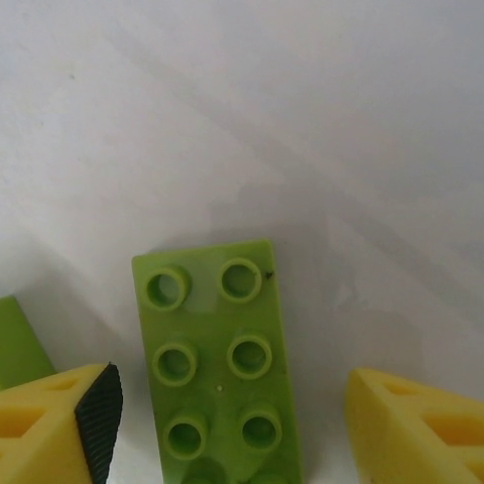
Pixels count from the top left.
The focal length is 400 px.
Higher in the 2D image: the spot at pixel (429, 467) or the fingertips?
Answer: the fingertips
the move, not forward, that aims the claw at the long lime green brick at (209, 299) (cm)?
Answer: 0.5 centimeters to the left / 2.2 centimeters up
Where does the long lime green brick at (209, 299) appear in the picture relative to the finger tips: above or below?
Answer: above
